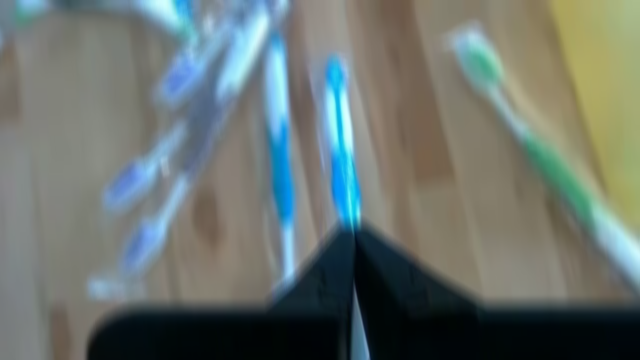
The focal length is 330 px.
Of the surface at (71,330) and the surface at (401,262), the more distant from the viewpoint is the surface at (71,330).
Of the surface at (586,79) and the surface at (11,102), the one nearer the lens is the surface at (586,79).
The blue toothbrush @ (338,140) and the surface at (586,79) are 0.146 meters apart.
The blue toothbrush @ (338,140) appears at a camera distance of 0.190 meters.
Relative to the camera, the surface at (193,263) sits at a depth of 0.193 meters.
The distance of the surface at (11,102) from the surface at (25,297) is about 0.130 meters.
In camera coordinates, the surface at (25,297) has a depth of 0.201 meters.
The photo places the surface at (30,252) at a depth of 0.204 meters.
